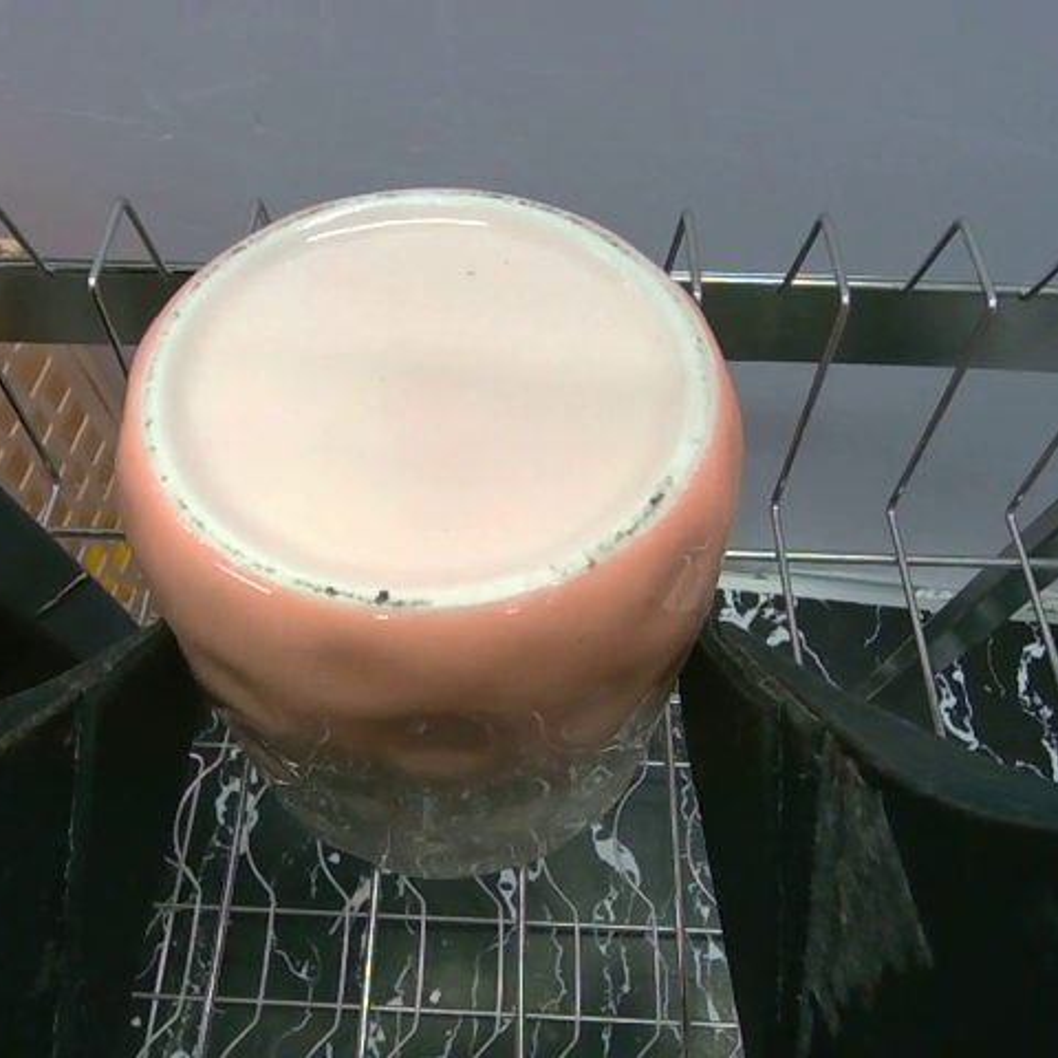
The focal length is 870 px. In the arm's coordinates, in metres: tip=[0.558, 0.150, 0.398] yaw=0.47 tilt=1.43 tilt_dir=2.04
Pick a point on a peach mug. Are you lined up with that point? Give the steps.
Peach mug: pixel (433, 457)
Where the gripper would land if lowered vertically: (448, 634)
Error right in the image ≈ 0.002 m
Error up in the image ≈ -0.003 m
Image right, in the arm's axes = (cos(yaw), sin(yaw)) = (cos(0.47), sin(0.47)) = (0.892, 0.453)
Image up, in the arm's axes = (-sin(yaw), cos(yaw)) = (-0.453, 0.892)
Move = error right × image right + error up × image up = 0.002 × (0.892, 0.453) + (-0.003) × (-0.453, 0.892) = (0.003, -0.002) m
Target = tip + move = (0.558, 0.150) + (0.003, -0.002) = (0.561, 0.148) m
Distance to move = √(0.003² + (-0.002)²) = 0.004 m
Lined up (within 0.02 m)? 0.004 < 0.02, so yes
